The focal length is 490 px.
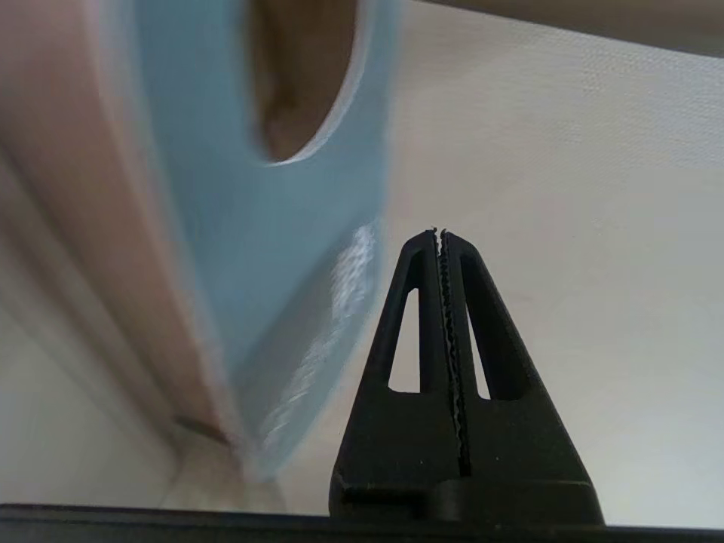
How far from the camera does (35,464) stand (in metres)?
0.65

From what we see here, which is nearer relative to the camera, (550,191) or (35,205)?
(550,191)

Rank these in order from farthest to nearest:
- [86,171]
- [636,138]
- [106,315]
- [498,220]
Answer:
1. [106,315]
2. [86,171]
3. [498,220]
4. [636,138]

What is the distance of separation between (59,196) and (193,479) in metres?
0.65

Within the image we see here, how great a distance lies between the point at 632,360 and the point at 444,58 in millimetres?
194

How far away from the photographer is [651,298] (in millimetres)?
214

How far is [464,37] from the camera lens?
0.15m

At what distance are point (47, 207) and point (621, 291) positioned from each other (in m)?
0.65

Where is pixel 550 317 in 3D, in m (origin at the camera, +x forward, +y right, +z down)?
(0.245, 0.097, 0.023)

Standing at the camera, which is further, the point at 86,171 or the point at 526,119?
the point at 86,171

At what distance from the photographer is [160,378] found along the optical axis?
0.91 meters

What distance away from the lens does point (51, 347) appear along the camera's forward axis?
2.057 ft

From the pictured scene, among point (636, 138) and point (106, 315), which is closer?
point (636, 138)

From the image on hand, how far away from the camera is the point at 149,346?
2.765ft

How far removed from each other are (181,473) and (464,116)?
3.385 feet

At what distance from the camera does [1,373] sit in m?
0.57

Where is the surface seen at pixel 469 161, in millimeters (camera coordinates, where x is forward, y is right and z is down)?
(187, 42, -43)

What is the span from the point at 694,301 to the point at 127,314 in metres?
0.77

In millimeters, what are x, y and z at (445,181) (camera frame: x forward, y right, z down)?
(199, 34, -37)

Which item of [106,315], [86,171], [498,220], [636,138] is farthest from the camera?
[106,315]

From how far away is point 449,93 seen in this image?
6.60 inches

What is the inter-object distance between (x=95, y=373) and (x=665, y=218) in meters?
0.75

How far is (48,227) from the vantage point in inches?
24.37
